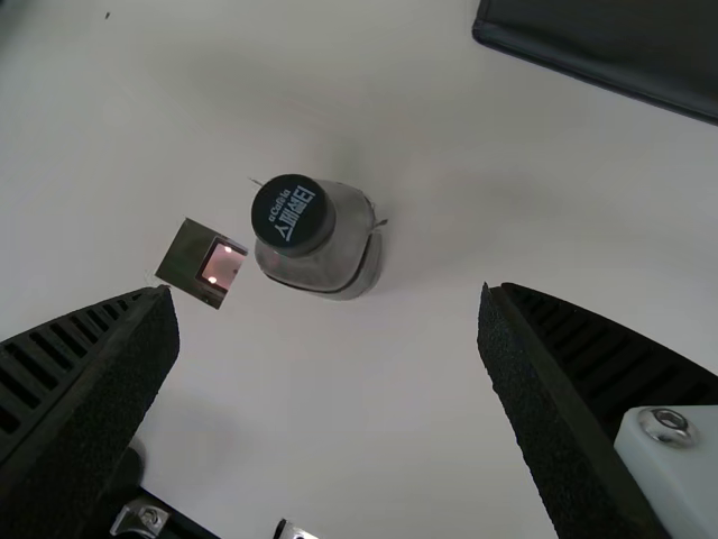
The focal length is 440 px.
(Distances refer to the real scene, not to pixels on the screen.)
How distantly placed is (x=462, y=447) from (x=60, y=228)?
16.16 inches

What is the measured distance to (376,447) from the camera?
1.138ft

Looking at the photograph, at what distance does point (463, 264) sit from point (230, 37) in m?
0.307

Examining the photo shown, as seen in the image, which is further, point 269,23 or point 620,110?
point 269,23

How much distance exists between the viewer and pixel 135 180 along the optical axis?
41.0 centimetres

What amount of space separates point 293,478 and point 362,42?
0.382 m

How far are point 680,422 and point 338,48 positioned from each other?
41.1 cm

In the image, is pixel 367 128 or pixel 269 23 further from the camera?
pixel 269 23

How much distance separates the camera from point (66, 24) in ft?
1.466

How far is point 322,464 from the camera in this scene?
350 millimetres

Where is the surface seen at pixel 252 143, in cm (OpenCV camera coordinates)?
(-9.7, -11.4, 39.9)

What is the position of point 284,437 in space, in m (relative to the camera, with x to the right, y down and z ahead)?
(-0.061, 0.137, 0.357)

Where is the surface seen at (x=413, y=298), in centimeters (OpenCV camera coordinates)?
(4.4, 2.3, 36.0)

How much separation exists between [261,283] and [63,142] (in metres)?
0.252

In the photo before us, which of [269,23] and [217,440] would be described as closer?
[217,440]

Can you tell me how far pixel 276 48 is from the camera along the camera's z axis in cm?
41.0

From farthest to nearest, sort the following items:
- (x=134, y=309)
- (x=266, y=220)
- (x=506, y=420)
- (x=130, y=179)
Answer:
(x=130, y=179), (x=506, y=420), (x=266, y=220), (x=134, y=309)

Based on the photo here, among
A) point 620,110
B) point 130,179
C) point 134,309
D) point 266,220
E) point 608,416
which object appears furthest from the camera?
point 130,179

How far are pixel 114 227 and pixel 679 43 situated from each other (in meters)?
0.475

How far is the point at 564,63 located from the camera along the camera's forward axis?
0.361 meters

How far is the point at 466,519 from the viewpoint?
13.02 inches

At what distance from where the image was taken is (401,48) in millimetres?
393

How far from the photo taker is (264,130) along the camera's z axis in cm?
39.9
